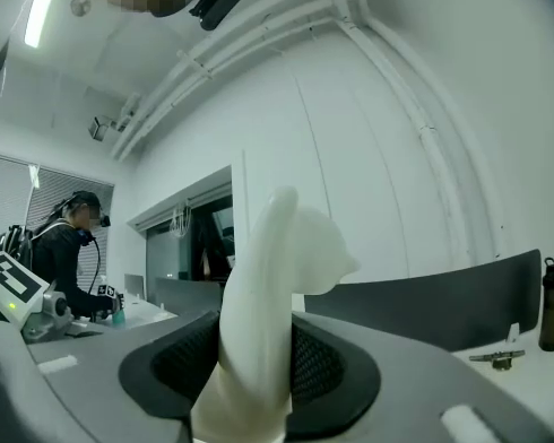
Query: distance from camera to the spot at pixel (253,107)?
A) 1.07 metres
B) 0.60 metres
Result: A
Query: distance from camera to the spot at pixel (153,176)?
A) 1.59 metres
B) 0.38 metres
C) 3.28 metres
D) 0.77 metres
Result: A
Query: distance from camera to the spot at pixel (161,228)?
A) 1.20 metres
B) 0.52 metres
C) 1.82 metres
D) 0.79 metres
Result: C
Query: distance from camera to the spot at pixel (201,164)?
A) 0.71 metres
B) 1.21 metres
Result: B
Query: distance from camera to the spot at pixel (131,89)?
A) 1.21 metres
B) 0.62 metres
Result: A
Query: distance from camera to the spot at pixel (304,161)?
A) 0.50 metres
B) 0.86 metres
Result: B
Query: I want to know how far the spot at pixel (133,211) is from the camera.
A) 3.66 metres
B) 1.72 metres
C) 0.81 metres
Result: B
